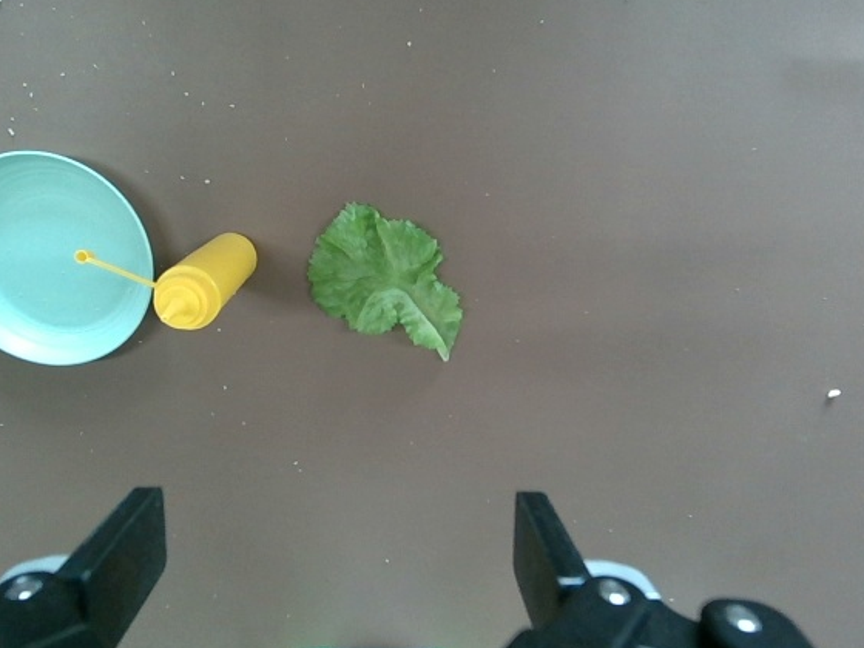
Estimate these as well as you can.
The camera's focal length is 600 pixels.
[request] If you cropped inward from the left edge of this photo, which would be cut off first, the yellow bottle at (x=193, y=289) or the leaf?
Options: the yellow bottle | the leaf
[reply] the yellow bottle
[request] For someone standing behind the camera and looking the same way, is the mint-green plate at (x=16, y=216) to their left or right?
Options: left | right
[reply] left
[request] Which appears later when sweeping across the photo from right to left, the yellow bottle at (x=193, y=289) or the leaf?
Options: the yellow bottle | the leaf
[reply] the yellow bottle
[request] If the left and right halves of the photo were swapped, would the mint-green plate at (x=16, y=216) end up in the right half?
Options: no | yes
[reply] yes
